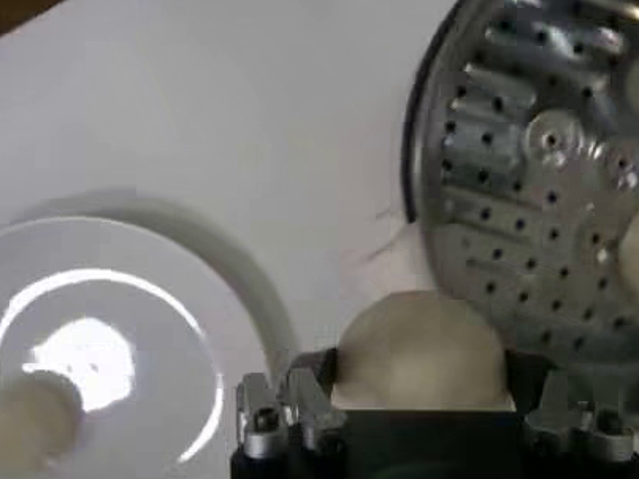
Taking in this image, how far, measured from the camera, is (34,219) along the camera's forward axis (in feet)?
1.632

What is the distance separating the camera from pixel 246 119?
1.537 ft

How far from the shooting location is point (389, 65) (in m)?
0.452

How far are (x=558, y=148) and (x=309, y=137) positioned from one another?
22.3 centimetres

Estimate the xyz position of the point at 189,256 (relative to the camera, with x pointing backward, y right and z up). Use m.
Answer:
(-0.470, -0.110, -0.014)

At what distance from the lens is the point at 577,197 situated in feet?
1.064

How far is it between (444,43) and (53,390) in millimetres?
470

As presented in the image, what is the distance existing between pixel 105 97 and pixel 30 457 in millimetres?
337

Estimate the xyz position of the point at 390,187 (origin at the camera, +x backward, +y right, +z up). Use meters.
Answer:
(-0.473, 0.067, 0.047)

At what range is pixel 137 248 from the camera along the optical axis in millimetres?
479

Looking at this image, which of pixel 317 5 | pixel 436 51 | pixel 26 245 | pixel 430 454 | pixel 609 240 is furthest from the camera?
pixel 26 245

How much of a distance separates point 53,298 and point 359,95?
0.331 m

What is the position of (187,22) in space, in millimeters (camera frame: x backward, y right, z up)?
(-455, -108, 182)

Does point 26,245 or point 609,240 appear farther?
point 26,245

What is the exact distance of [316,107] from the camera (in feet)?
1.517

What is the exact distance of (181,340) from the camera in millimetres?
506

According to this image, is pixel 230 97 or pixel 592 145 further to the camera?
pixel 230 97

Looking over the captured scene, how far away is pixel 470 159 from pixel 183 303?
0.298 m

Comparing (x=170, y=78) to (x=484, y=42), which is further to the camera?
(x=170, y=78)

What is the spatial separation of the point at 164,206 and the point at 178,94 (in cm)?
9.9

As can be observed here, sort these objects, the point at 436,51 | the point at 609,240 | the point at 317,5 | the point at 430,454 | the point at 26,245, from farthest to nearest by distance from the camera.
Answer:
the point at 26,245, the point at 317,5, the point at 609,240, the point at 436,51, the point at 430,454

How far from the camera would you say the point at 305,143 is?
0.469 metres

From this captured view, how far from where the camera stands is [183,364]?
20.16 inches
